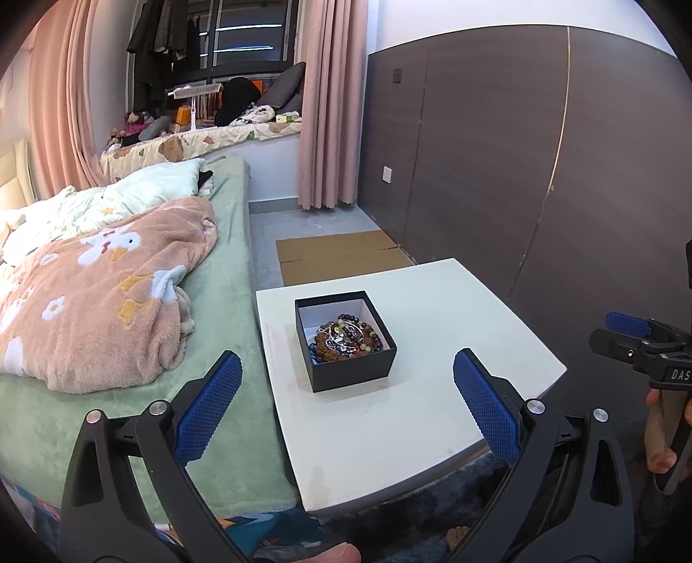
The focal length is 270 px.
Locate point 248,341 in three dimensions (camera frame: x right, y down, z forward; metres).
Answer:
(-0.148, 0.096, 0.377)

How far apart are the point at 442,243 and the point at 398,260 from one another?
317 millimetres

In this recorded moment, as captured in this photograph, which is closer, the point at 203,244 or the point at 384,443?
the point at 384,443

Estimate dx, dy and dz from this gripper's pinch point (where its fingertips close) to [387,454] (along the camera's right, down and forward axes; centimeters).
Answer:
(4.7, 16.2, 11.7)

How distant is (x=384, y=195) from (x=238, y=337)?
4.731 ft

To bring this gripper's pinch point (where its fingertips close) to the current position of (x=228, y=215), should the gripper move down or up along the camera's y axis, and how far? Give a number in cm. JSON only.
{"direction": "up", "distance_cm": 22.4}

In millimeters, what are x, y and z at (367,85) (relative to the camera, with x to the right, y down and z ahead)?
(156, -1371, 1526)

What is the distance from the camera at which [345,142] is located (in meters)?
1.659

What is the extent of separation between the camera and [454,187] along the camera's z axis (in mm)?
1015

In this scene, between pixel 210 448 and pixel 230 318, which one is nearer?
pixel 210 448

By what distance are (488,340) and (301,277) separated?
98.8cm

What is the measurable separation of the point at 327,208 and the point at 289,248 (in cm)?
64.3

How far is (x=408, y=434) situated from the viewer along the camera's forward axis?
26.9cm

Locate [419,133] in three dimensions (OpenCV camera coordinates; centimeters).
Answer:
(36.7, -72.1, 114.9)

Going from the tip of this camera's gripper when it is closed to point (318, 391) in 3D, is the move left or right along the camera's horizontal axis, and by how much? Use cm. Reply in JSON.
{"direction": "left", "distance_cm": 3.5}

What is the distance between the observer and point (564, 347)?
594mm

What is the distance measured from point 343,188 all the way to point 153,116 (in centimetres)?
203.9

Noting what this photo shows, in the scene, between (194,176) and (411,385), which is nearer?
(411,385)

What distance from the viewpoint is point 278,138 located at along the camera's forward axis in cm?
160.3

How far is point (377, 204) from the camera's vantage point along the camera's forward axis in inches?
68.39

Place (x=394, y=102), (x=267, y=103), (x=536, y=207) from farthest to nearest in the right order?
1. (x=267, y=103)
2. (x=394, y=102)
3. (x=536, y=207)

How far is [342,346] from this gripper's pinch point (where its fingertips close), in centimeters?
22.0

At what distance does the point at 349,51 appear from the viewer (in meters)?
1.267

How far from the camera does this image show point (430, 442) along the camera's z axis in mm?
257

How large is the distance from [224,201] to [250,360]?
69.8 cm

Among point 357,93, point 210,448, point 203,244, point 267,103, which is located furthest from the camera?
point 267,103

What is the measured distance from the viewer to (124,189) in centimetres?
68.5
